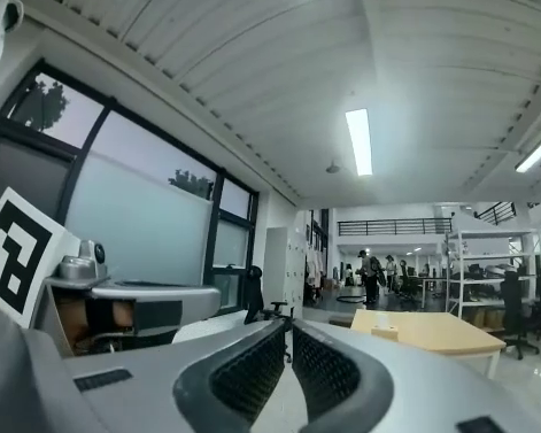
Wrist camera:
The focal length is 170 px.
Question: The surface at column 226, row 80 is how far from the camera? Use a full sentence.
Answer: The surface at column 226, row 80 has a depth from the camera of 148 cm.

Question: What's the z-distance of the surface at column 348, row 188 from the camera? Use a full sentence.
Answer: The depth of the surface at column 348, row 188 is 330 cm.

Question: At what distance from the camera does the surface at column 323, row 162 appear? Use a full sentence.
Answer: Looking through the camera, the surface at column 323, row 162 is about 262 cm away.

